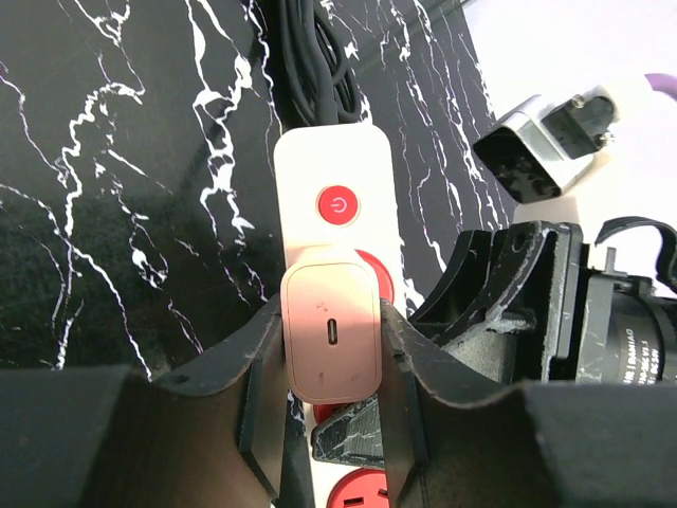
**Please report the distance between the lens and the socket at (x=333, y=159).**
About 158 millimeters.

**How far into the scene is the spot at (x=190, y=255), counting from the camera?**
About 200 millimeters.

**Find the distance between the spot at (x=190, y=255) and the socket at (x=333, y=159).**
About 90 millimeters.

**Estimate, in the real 3D scene, the distance from the spot at (x=519, y=167) to the spot at (x=473, y=358).**
About 92 millimeters.

**The spot at (x=506, y=72) is how far from the camera?**
About 528 millimeters.

**Which is the closer of the two, the spot at (x=519, y=167) or the spot at (x=311, y=357)?**
The spot at (x=311, y=357).

